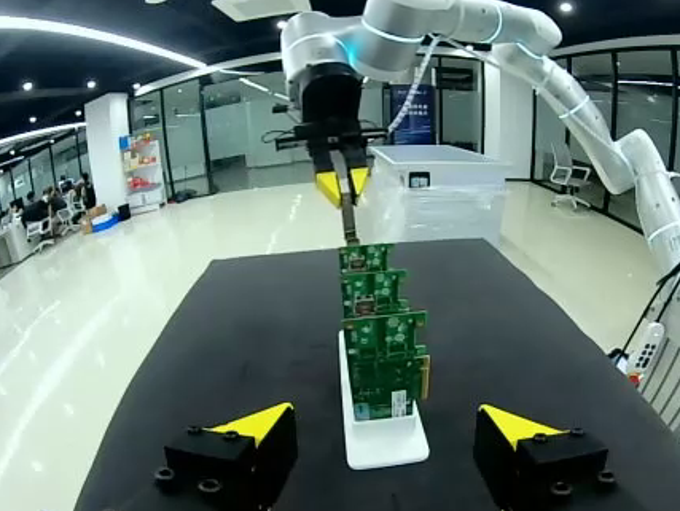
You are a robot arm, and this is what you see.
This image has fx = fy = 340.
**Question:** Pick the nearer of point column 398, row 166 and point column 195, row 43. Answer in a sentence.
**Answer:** Of point column 398, row 166 and point column 195, row 43, the one in front from the camera's view is point column 398, row 166.

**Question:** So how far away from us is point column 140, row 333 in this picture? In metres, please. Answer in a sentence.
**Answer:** Point column 140, row 333 has a depth from the camera of 1.96 metres.

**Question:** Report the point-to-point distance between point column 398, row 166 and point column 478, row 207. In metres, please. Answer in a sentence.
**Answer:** Measured point to point, point column 398, row 166 and point column 478, row 207 are 0.72 metres apart.

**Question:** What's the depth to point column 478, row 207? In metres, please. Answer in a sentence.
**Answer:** Point column 478, row 207 lies at roughly 2.50 metres from the camera.

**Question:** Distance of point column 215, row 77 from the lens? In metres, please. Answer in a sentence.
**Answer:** The image puts point column 215, row 77 at a depth of 5.08 metres.

